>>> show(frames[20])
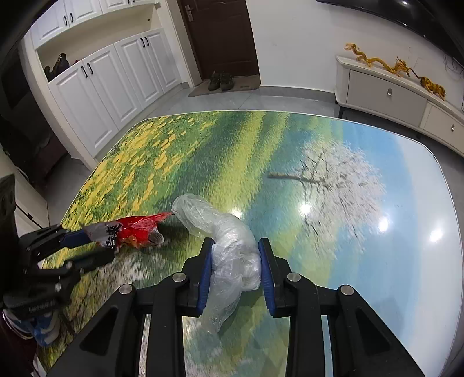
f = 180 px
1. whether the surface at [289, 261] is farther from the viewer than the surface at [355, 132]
Nope
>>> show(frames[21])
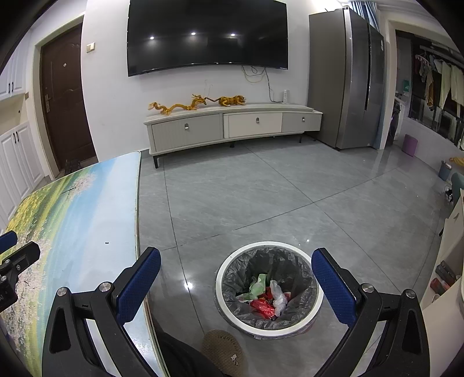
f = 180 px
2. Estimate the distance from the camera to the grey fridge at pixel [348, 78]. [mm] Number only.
1232
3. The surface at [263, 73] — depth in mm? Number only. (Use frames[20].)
1179
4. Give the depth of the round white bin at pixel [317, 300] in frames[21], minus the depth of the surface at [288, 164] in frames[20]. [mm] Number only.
139
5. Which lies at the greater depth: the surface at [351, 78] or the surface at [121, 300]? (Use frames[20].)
surface at [351, 78]
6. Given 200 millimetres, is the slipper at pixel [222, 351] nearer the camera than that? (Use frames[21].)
Nope
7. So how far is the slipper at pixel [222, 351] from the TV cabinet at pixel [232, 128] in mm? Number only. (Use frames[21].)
1502
